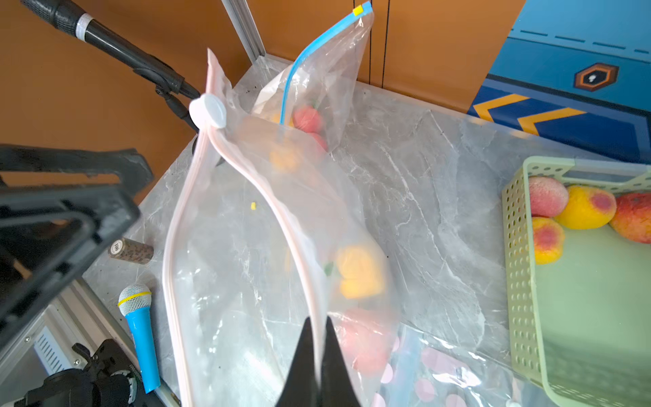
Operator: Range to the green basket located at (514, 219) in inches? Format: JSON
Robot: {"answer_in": 14.0}
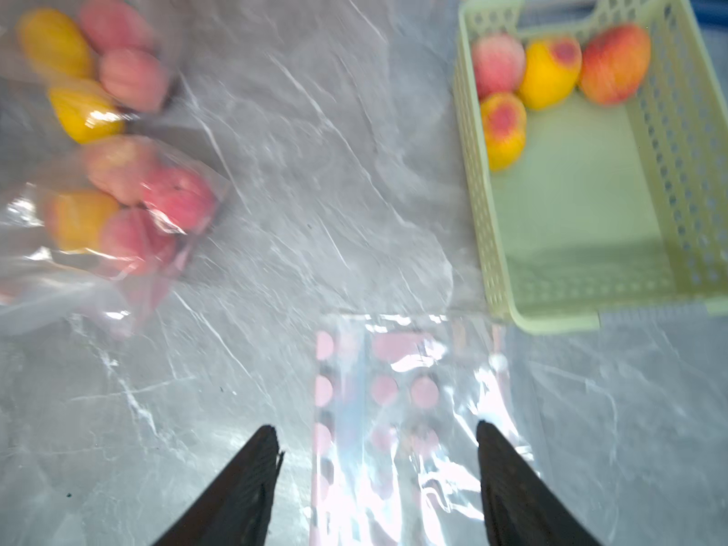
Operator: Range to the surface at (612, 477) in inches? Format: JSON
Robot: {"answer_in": 11.0}
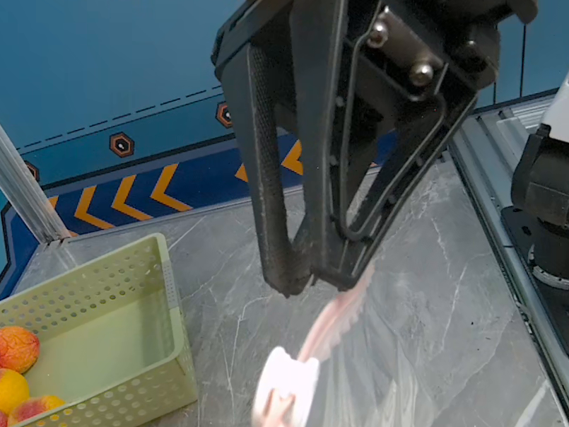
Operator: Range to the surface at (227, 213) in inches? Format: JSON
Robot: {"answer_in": 29.7}
